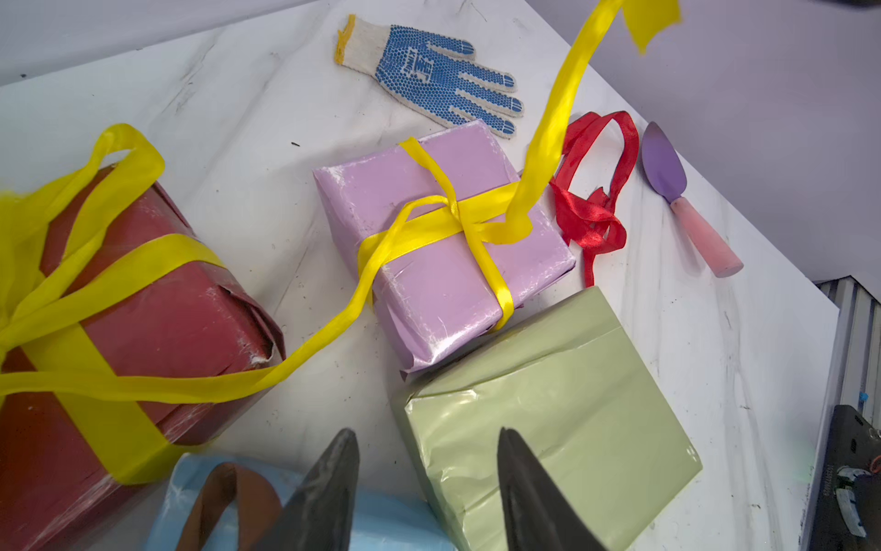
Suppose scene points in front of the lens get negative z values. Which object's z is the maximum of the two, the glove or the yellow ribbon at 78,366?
the yellow ribbon

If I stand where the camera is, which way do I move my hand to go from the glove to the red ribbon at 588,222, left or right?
right

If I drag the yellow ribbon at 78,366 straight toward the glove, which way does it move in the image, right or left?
right

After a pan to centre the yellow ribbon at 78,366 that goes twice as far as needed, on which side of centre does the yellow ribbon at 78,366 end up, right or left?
right

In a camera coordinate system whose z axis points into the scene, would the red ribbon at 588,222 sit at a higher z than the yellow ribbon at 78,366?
yes

